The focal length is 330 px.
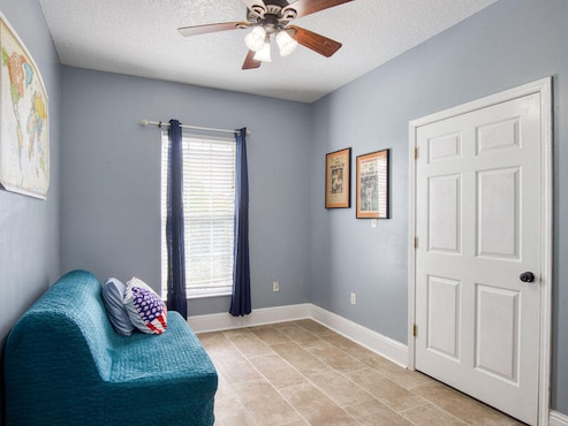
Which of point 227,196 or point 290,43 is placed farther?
point 227,196

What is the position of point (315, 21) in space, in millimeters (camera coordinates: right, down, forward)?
(223, -1446, 2568)

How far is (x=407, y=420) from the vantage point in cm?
220

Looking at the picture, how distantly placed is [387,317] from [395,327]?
120 mm

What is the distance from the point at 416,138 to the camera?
9.84 feet

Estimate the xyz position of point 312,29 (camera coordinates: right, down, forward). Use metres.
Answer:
(0.22, -1.46, 2.70)

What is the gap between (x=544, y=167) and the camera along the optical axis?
2170 mm

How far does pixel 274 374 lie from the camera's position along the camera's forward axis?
277cm

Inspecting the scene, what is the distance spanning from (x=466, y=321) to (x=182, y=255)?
8.72 ft

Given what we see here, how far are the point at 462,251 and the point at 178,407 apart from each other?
88.8 inches

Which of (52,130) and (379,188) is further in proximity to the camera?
(379,188)

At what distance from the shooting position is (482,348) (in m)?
2.48

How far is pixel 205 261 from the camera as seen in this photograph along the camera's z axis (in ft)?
12.4

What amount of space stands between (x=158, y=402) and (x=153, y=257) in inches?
78.0

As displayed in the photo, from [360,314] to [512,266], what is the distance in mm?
1605

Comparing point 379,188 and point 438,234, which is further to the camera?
point 379,188

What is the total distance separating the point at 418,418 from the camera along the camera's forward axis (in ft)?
7.32

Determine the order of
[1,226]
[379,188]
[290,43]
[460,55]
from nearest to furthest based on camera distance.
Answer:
[1,226] → [290,43] → [460,55] → [379,188]

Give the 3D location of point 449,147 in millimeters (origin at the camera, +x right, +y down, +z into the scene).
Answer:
(1280, -505, 2721)

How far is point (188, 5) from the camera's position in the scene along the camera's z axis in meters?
2.32

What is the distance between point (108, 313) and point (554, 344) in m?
3.00

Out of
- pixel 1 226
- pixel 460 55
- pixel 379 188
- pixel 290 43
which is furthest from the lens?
pixel 379 188

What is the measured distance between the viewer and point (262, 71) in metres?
3.45
